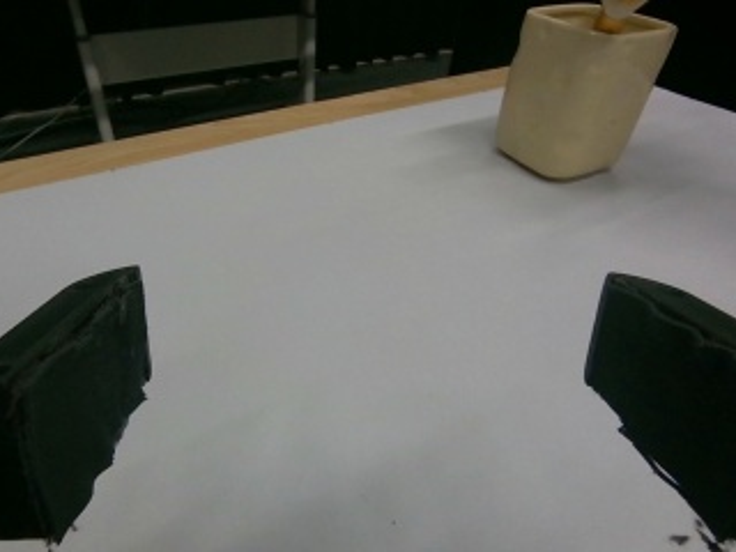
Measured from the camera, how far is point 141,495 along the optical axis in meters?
0.18

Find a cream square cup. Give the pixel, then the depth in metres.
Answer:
[578,88], 0.360 metres

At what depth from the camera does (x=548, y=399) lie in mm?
242

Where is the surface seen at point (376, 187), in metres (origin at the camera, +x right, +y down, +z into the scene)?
(0.005, -0.067, 0.381)

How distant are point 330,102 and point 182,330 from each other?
382 mm

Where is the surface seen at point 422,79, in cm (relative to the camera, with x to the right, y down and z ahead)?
(25.2, -93.9, 241.4)

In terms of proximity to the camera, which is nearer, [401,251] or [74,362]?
[74,362]

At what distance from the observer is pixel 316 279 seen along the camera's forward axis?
0.29m

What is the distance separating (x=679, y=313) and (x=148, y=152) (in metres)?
0.45

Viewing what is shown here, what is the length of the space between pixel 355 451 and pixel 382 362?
0.05 meters

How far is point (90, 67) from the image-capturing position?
141.0cm

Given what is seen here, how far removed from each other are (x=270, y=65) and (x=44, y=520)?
93.45 inches

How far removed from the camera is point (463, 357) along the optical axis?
10.10 inches

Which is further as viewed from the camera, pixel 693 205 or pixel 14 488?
pixel 693 205

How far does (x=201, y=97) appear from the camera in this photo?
6.754 feet

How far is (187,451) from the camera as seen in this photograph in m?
0.20

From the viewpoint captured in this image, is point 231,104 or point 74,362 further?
point 231,104

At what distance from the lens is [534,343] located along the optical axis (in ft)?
0.88
